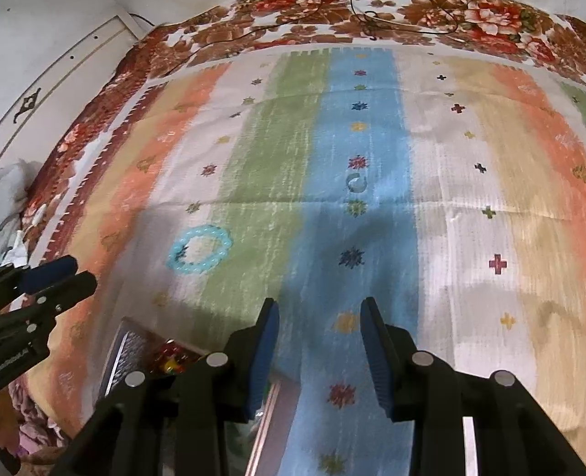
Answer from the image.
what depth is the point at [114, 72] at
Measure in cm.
About 78.2 centimetres
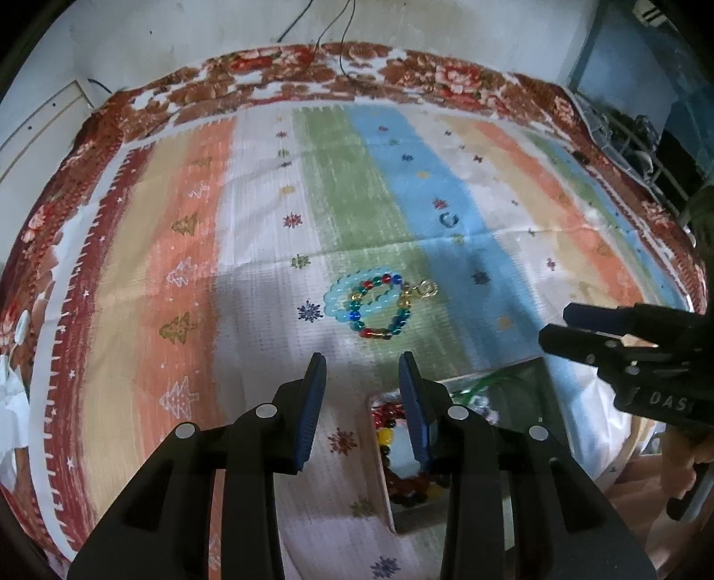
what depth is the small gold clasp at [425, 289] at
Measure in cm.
About 27.6 centimetres
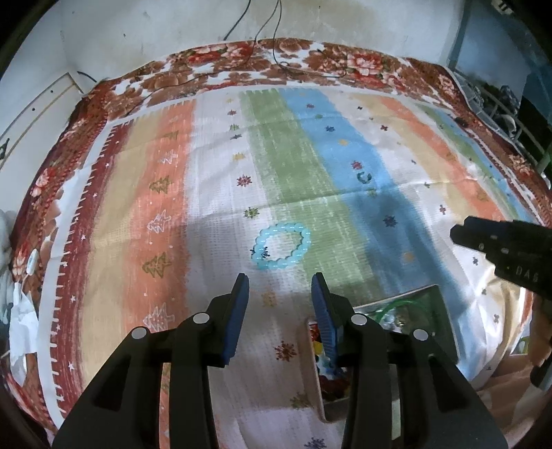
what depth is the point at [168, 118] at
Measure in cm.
About 41.5 centimetres
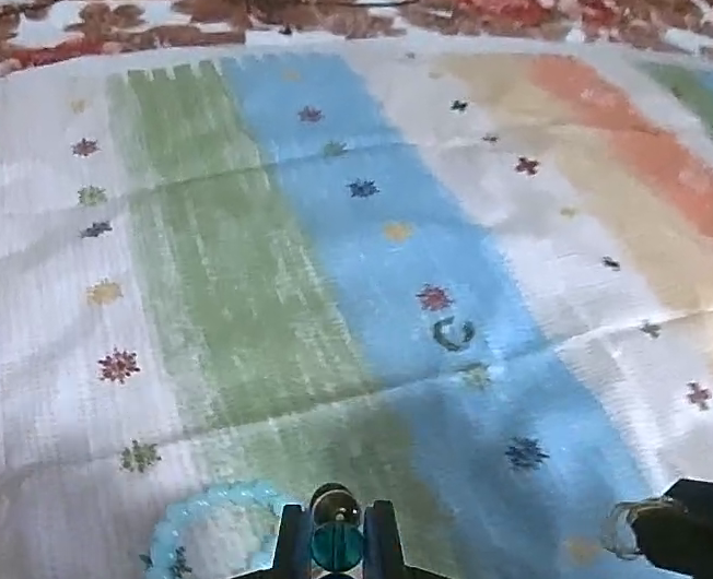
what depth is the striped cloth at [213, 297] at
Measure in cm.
About 39.6 centimetres
